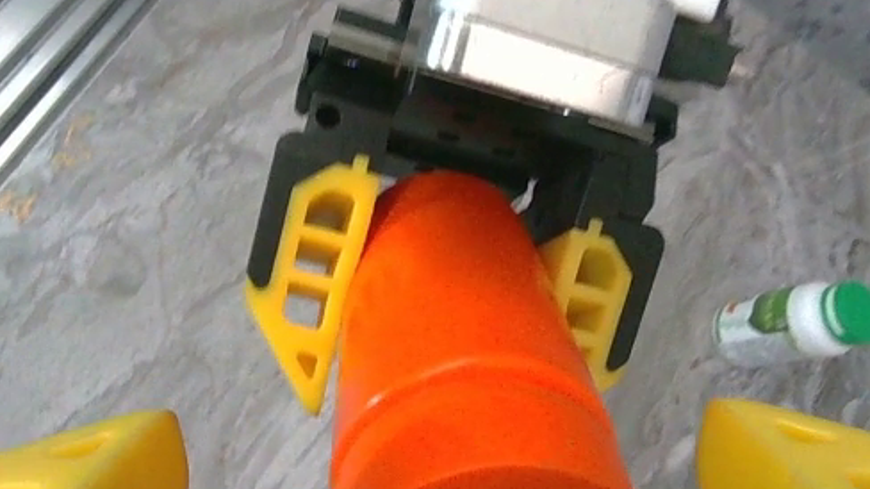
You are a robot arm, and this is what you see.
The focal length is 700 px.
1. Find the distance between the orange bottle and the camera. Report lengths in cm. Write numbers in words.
Eleven centimetres
